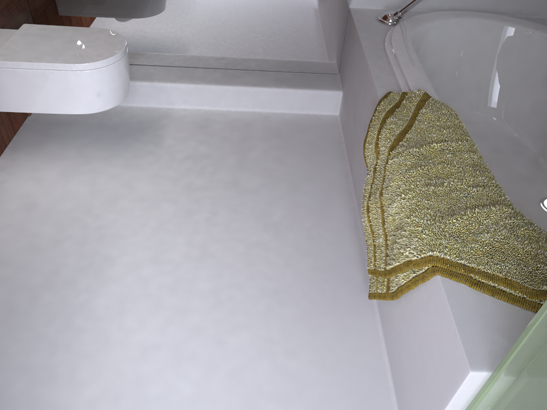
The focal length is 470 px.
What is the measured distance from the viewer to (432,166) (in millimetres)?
1212

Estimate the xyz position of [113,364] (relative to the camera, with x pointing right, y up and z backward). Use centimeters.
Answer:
(-44, -44, -131)

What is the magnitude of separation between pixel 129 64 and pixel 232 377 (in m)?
1.23

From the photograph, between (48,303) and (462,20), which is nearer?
(48,303)

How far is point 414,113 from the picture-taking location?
1428 millimetres

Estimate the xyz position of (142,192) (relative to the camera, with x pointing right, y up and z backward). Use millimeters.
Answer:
(-504, 46, -1829)

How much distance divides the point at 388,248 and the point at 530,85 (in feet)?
4.24

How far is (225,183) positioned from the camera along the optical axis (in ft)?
6.22

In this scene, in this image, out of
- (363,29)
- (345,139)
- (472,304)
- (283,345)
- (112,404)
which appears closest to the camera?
(472,304)

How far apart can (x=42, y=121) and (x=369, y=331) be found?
170cm

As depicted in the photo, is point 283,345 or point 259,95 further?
point 259,95

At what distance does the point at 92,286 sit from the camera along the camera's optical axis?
149 centimetres

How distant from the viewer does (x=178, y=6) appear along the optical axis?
2.13 meters

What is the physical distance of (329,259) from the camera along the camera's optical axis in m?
1.63

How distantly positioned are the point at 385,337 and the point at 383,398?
0.18 m

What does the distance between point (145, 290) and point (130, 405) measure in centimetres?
37

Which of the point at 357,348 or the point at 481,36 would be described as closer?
the point at 357,348

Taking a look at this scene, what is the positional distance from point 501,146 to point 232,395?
61.6 inches

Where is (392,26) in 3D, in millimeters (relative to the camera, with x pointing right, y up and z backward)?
(505, 758, -2015)

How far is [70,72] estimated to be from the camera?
1.67m

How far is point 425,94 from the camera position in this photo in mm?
1475

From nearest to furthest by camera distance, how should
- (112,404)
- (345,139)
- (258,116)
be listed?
(112,404) < (345,139) < (258,116)

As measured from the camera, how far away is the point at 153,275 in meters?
1.54
